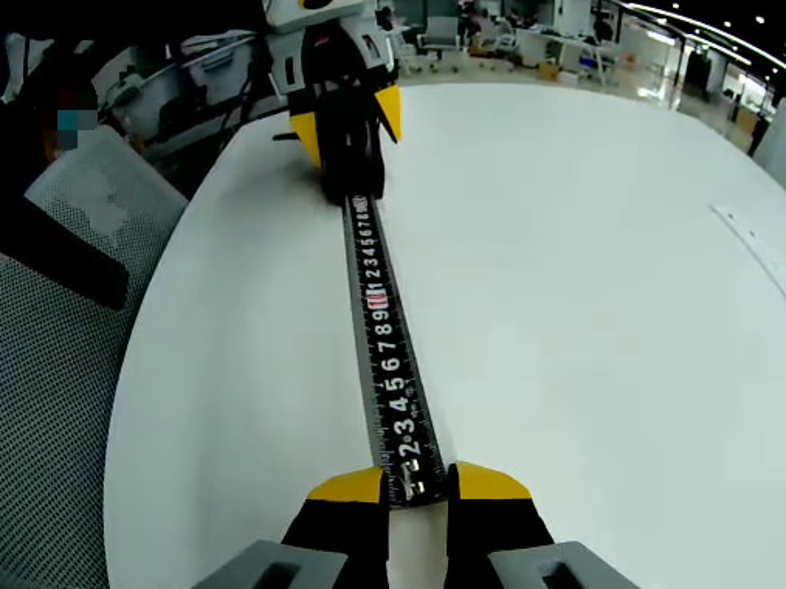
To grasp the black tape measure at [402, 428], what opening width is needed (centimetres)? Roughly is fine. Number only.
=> 3
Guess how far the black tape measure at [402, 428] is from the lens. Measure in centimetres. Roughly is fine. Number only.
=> 13
